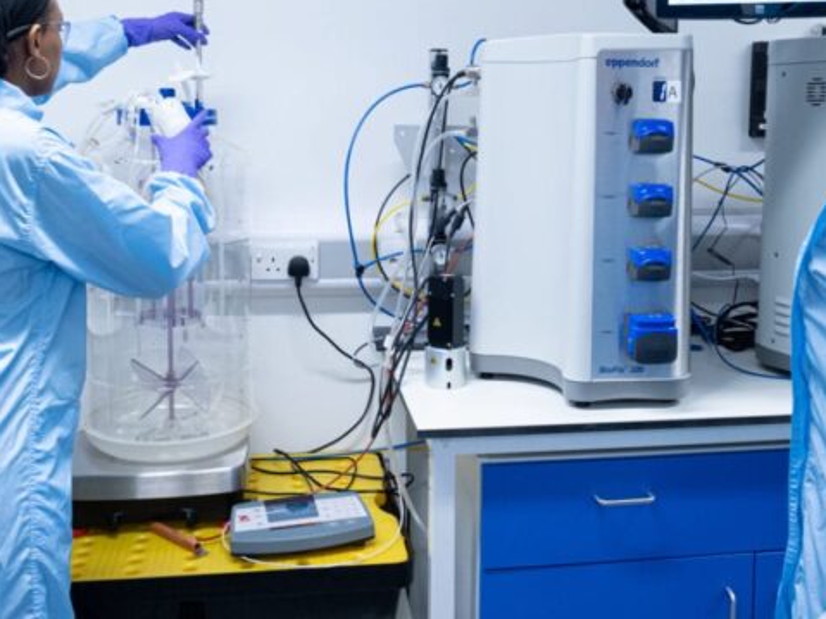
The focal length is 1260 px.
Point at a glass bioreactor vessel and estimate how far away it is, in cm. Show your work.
Pixel: (178, 330)
Opposite edges: (168, 88), (171, 461)
Size in the image = sqrt((171 - 168)^2 + (461 - 88)^2) = 373 px
Physical size ≈ 71.0 cm
Distance from the camera = focal length * physical size / size in the image = 1260 * 71.0 / 373 = 239.8 cm
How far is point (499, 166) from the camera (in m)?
2.12
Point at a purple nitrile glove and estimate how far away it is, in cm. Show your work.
Pixel: (162, 30)
Opposite edges: (123, 30), (204, 31)
Size in the image = sqrt((204 - 123)^2 + (31 - 30)^2) = 81 px
Physical size ≈ 14.3 cm
Distance from the camera = focal length * physical size / size in the image = 1260 * 14.3 / 81 = 222.4 cm
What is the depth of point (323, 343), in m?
2.52
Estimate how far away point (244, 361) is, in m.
2.50
